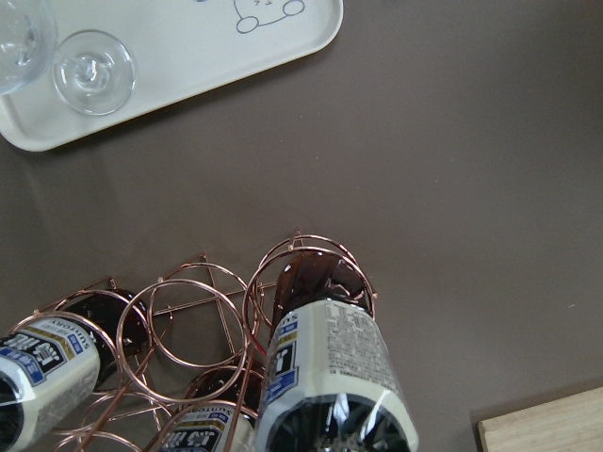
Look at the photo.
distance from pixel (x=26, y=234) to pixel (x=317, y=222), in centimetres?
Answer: ~26.2 centimetres
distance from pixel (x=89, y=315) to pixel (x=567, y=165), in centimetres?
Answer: ~41.8 centimetres
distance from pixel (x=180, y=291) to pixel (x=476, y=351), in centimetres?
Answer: ~28.3 centimetres
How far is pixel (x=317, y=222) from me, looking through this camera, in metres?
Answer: The depth is 0.393 metres.
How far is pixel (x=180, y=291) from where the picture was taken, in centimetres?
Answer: Somewhere near 40.1 centimetres.
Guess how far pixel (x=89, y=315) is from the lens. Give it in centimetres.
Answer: Around 32.4 centimetres.
